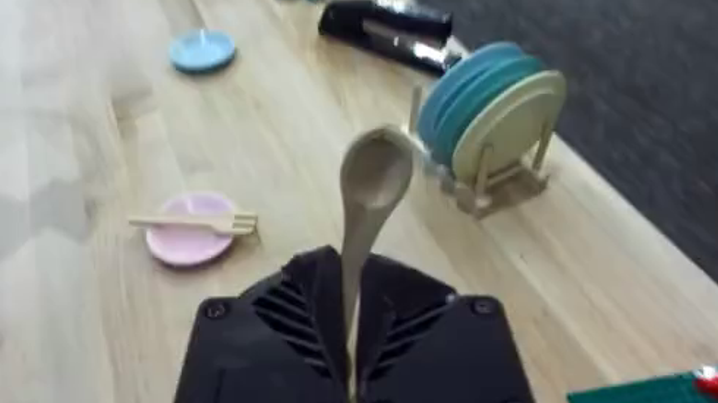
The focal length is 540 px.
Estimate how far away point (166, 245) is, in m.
0.454
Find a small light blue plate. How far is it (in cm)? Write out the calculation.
Pixel: (204, 47)
Edges: (170, 51), (235, 51)
Size in the image = 235 - 170 = 65 px
True size ≈ 7.9 cm
Depth = focal length * true size / size in the image = 540 * 7.9 / 65 = 65.6 cm
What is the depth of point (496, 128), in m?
0.415
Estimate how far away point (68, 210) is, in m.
0.494
